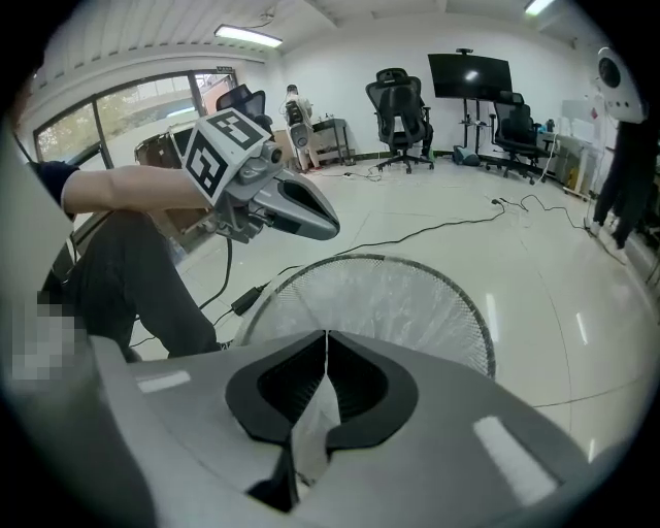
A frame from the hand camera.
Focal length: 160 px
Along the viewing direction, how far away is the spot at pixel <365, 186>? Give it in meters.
Its depth is about 1.341 m.
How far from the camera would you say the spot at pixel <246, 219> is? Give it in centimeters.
Looks like 18.8 cm.
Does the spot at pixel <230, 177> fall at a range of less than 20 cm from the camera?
Yes.
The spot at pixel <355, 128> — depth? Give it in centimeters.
It's about 247.4 cm away.
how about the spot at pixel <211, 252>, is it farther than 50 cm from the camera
Yes.
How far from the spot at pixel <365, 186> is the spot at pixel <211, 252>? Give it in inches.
Looks like 55.2 in.
